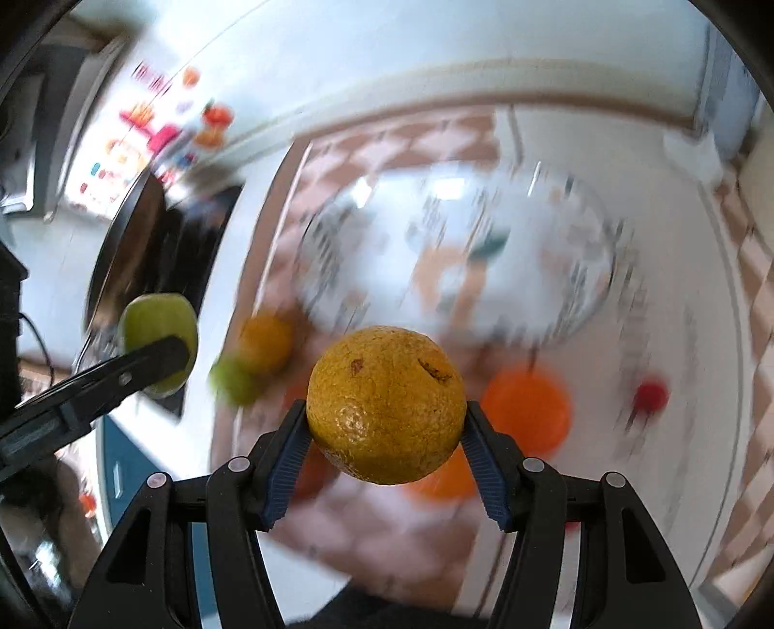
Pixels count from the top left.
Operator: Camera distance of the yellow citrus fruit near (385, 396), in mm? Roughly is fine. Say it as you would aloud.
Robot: eighty-six millimetres
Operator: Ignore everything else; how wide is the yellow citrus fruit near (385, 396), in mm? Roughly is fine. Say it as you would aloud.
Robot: fifty-three millimetres
